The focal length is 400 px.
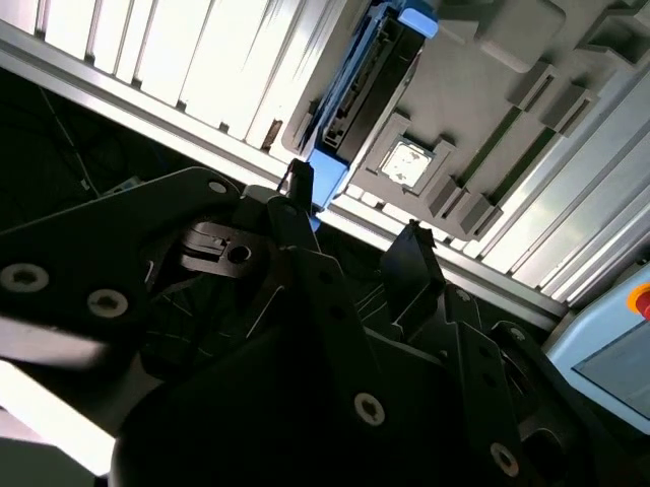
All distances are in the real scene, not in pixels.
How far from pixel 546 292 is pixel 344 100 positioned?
1.156 ft

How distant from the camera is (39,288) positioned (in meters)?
0.060

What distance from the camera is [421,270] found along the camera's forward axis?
0.128m

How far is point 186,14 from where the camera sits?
0.309 meters

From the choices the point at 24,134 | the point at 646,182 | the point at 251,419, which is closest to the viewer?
the point at 251,419

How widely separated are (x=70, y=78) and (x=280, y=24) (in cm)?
18.6

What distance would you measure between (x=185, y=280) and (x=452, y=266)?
0.363 m

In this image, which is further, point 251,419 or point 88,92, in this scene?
point 88,92

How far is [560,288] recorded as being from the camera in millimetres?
425

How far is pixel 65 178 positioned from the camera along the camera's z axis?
1294 millimetres

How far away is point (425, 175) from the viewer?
0.349 meters

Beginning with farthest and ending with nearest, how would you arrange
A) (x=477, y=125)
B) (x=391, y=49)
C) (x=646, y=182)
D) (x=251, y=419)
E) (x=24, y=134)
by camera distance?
(x=24, y=134), (x=646, y=182), (x=477, y=125), (x=391, y=49), (x=251, y=419)

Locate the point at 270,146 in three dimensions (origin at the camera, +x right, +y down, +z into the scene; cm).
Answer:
(-4.8, -8.6, 36.4)

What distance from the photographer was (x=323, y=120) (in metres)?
0.209

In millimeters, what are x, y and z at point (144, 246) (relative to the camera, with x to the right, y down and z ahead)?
(-35, 1, 79)

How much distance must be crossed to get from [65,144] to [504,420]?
147.6 cm

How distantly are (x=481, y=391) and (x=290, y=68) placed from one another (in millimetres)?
305

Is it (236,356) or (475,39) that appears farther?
(475,39)

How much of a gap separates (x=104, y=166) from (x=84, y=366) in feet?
4.612

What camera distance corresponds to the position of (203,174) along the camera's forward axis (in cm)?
10.8

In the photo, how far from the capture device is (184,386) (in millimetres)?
63

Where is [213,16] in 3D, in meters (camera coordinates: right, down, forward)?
(-0.085, -0.175, 0.309)

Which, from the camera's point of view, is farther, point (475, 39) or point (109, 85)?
point (109, 85)
